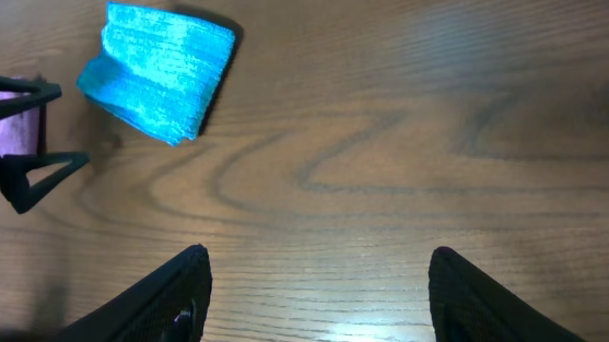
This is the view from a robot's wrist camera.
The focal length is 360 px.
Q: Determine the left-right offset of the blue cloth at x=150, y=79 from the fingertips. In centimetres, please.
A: left: 17.2
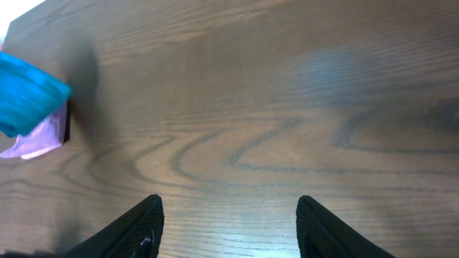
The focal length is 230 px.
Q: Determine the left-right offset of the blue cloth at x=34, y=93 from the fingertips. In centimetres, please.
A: left: 32.8
